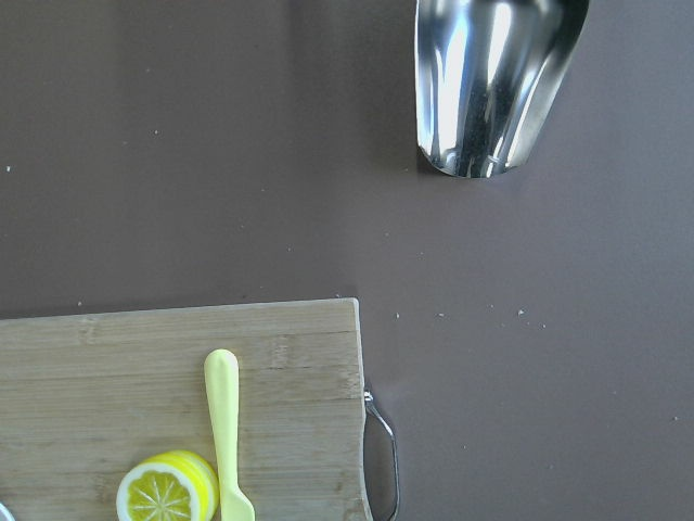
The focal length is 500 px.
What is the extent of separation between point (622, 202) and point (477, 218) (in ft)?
0.305

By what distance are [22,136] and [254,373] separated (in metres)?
0.239

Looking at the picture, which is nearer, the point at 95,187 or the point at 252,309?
the point at 252,309

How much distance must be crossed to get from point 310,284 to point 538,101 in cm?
18.6

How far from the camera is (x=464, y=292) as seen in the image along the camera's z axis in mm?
337

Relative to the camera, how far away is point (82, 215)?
0.358 meters

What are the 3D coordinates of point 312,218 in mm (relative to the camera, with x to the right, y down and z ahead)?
(-24, -28, 343)

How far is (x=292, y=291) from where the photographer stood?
34.7cm

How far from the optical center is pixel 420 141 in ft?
1.034

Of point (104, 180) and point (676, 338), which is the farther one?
point (104, 180)

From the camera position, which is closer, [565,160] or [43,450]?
[565,160]

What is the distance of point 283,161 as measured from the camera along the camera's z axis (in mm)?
343

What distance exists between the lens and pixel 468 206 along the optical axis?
33.4cm

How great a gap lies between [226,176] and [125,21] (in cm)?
12.9

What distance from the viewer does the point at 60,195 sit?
0.359m

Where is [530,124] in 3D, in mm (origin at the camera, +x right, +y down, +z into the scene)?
(112, -83, 308)

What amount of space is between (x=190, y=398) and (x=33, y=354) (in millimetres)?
116

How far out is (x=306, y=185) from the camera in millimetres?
343

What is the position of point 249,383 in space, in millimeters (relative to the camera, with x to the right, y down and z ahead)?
(-66, 83, 335)

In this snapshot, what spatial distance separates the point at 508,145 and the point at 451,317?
0.383 ft

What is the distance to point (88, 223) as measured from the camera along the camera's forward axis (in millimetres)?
358
